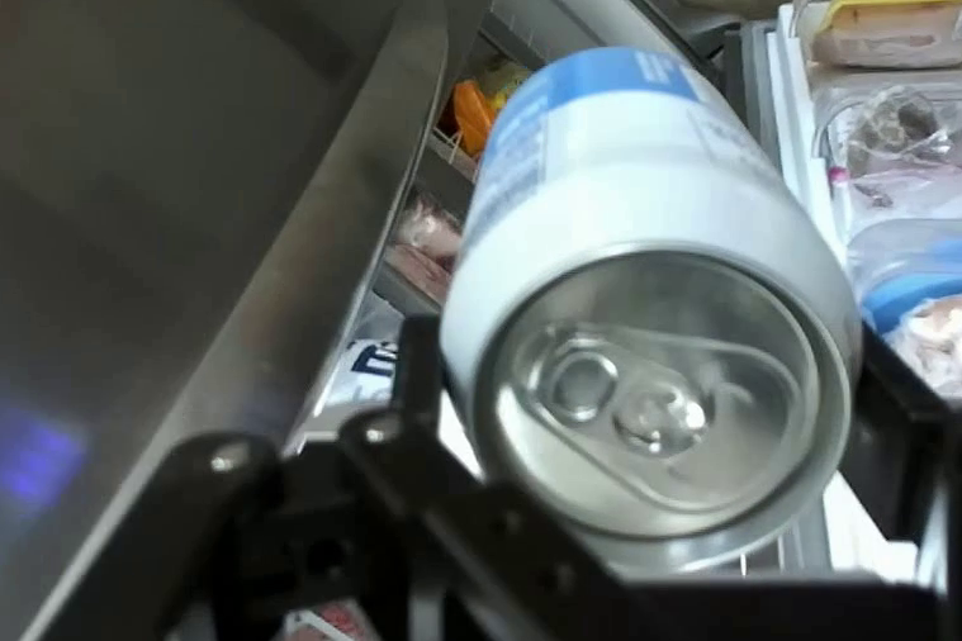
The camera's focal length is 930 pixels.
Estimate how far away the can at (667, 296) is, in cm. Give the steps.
Physical size ~ 6.3 cm
Edges: (469, 435), (798, 205)
Apparent size = sqrt((798 - 469)**2 + (435 - 205)**2) = 401 px
Depth = focal length * physical size / apparent size = 930 * 6.3 / 401 = 14.6 cm
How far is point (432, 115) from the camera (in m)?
0.441
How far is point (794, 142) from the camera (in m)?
0.999
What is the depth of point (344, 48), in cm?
51.2
